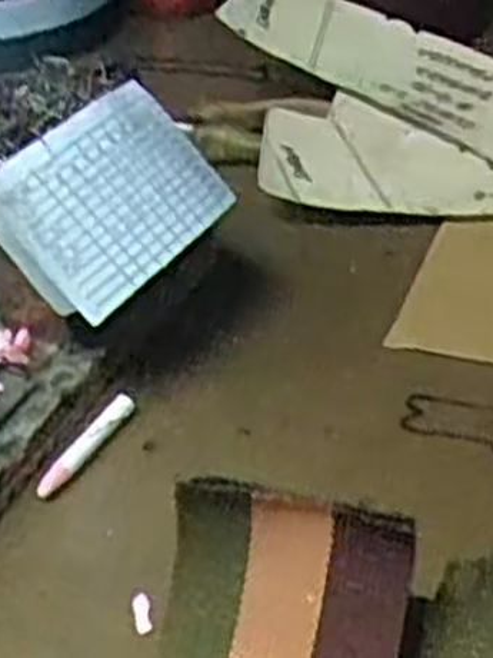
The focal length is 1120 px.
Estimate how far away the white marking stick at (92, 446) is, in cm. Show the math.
Edge pixels: (131, 397), (37, 497)
Physical size ≈ 5.6 cm
Size in pixels = √((131 − 37)² + (497 − 397)²) = 137 px
Distance from the camera = focal length × physical size ÷ size in pixels = 1120 × 5.6 ÷ 137 = 45.8 cm
